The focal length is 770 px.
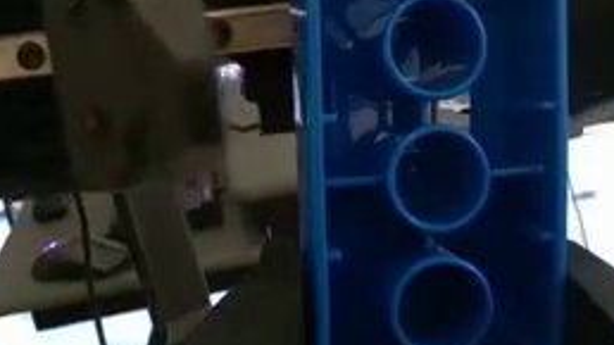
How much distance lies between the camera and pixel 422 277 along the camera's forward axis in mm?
95

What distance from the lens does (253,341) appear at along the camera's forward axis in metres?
0.08

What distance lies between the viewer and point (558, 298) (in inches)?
3.47

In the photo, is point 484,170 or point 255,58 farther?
point 255,58

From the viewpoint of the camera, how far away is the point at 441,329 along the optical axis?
0.09 meters

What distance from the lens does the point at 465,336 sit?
89 millimetres

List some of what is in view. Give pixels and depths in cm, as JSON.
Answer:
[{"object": "block", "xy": [436, 167], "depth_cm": 9.4}]

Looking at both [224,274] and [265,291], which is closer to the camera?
[265,291]

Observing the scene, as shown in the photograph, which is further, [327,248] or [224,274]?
[224,274]

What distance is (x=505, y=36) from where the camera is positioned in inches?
3.69

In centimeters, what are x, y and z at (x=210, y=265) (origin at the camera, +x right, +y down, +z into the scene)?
(-11.8, 11.4, 97.3)

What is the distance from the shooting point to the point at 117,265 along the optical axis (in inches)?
38.27

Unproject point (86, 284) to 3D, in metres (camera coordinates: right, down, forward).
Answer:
(-0.261, 0.133, 0.941)

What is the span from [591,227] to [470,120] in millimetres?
3124

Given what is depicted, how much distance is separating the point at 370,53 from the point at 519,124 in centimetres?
2.0

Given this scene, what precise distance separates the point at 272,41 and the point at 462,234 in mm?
95

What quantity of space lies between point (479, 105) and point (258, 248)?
35.54 inches

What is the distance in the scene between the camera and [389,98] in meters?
0.09
